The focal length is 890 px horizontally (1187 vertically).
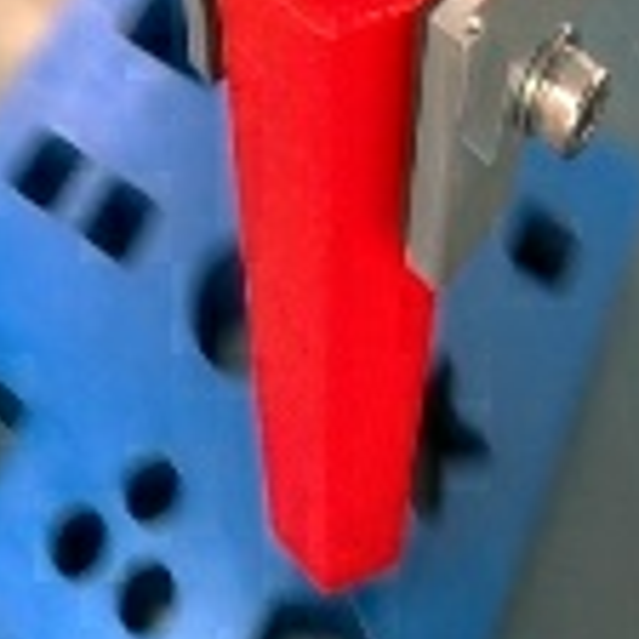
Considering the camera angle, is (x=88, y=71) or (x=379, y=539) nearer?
(x=379, y=539)

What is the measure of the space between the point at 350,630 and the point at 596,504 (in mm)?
107

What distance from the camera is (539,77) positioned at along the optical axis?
0.352 feet

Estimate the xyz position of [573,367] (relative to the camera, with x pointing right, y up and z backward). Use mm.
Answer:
(85, -12, -302)

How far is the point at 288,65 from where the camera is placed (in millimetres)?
117

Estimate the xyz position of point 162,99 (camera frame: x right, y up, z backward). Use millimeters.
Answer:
(-60, 63, -338)

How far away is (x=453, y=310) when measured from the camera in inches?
12.10

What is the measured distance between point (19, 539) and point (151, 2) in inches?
6.90

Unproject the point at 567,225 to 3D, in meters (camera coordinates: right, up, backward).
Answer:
(0.089, 0.025, -0.321)

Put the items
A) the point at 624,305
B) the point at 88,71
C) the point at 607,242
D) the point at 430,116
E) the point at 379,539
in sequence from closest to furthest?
the point at 430,116 → the point at 379,539 → the point at 607,242 → the point at 88,71 → the point at 624,305

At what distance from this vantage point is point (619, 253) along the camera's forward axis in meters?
0.317

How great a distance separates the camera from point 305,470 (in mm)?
189

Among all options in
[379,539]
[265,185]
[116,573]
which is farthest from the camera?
[116,573]

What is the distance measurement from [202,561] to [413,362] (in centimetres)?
12.7

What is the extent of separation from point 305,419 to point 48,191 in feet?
0.683

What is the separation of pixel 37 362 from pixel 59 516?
4.2 centimetres

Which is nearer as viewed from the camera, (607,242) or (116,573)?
(116,573)

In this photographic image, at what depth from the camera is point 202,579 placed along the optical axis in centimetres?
27.5

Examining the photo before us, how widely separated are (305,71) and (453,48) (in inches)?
0.79

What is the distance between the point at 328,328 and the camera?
0.491ft

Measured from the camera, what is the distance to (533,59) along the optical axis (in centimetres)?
10.8

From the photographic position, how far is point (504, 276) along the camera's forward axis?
31.2 cm

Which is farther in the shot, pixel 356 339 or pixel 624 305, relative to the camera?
pixel 624 305
